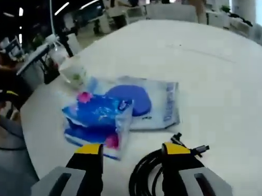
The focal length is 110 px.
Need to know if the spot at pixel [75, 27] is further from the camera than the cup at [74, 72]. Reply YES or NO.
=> YES
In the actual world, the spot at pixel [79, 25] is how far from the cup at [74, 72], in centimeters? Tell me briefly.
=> The 3D distance between the spot at pixel [79, 25] and the cup at [74, 72] comes to 483.4 cm.
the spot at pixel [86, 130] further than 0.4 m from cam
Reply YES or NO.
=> NO
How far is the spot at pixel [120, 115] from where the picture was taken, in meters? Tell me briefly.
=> In this image, the depth of the spot at pixel [120, 115] is roughly 0.152 m.
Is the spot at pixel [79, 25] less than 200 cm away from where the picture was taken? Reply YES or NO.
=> NO
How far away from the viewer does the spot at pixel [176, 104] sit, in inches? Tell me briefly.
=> Along the camera's viewing axis, the spot at pixel [176, 104] is 6.6 in out.
